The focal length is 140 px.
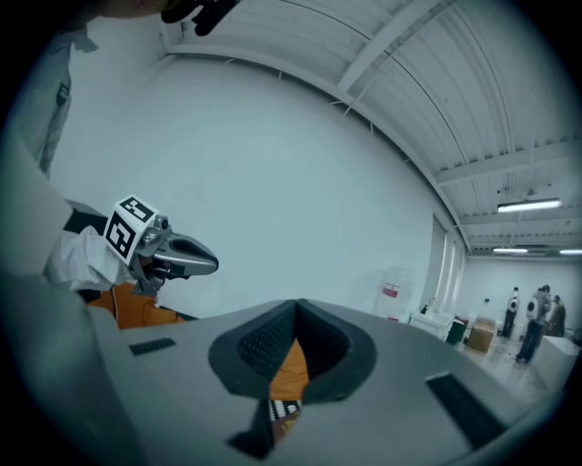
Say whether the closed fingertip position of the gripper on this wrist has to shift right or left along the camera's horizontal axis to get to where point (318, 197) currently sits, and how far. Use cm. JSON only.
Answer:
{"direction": "right", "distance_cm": 18.6}

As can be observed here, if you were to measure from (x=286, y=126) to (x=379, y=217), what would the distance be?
114.2 cm

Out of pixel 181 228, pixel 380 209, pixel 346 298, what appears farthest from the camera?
pixel 380 209

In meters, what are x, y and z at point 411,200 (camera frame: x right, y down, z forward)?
(1.493, -0.396, 1.414)

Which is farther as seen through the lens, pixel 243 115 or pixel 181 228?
pixel 243 115

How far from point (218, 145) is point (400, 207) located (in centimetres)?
182.4

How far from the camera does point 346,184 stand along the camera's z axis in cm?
106.9

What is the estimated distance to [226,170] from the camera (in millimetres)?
796

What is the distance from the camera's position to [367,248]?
1105 millimetres

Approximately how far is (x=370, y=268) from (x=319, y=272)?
0.524 metres

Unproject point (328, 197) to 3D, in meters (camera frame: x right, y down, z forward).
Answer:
(0.261, -0.263, 1.007)

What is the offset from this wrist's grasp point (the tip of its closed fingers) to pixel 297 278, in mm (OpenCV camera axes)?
(31, 259, 789)

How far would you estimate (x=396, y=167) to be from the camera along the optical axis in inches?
52.80

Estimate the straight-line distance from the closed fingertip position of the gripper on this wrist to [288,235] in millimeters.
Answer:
792

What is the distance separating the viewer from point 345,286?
101.1 centimetres

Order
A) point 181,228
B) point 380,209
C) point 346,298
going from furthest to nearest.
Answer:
1. point 380,209
2. point 346,298
3. point 181,228

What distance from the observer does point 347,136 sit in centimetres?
111.8

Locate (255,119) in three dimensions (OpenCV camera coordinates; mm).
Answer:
(-301, -859, 858)

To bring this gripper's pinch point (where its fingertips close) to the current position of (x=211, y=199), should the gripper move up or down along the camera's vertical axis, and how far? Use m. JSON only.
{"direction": "up", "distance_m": 0.251}

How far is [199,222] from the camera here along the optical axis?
73.6 centimetres

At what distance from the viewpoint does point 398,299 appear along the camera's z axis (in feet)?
2.908

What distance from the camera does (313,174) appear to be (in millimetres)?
980

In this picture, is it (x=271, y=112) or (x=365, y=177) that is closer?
(x=271, y=112)

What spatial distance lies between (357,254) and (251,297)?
2.852ft

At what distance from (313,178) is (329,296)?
890 mm

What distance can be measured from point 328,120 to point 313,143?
14.80 inches

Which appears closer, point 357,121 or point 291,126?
point 291,126
